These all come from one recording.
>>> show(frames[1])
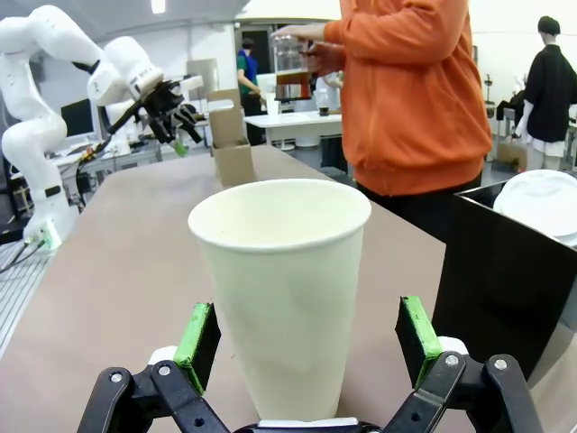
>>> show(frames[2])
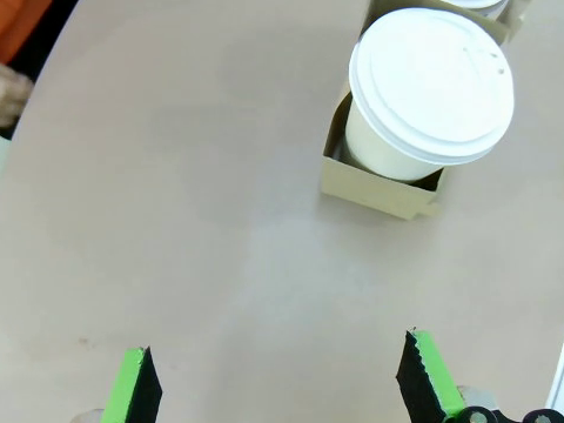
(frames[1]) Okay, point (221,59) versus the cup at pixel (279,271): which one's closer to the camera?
the cup at pixel (279,271)
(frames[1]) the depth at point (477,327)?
0.216 m
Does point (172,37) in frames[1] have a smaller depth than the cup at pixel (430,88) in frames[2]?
no
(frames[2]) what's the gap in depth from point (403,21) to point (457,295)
0.149 m
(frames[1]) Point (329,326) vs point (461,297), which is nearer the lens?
point (329,326)
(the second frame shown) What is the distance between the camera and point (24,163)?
0.404 m
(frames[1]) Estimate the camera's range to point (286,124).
1.885 m
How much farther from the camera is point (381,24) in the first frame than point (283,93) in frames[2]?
0.104 m
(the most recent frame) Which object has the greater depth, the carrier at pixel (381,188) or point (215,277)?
point (215,277)
